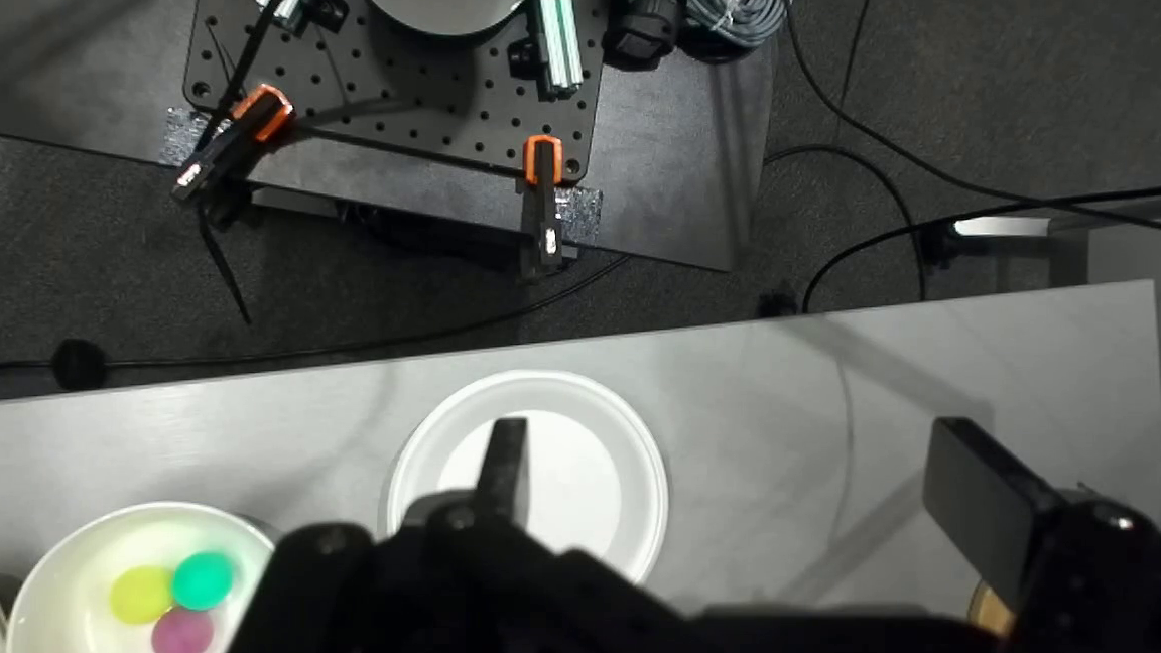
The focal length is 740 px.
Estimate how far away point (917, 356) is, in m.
0.69
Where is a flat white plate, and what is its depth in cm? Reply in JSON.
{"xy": [578, 487], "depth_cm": 61.1}
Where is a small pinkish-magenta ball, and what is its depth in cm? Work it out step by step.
Position in the image: (182, 635)
Endpoints: (152, 631), (211, 641)
Size in the image = sqrt((211 - 152)**2 + (641 - 631)**2) = 60 px
Physical size ~ 3.9 cm
Distance from the camera = focal length * physical size / size in the image = 740 * 3.9 / 60 = 48.1 cm
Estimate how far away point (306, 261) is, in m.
1.32
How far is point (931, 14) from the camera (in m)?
1.57
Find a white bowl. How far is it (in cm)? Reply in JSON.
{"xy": [59, 629], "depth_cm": 49.4}
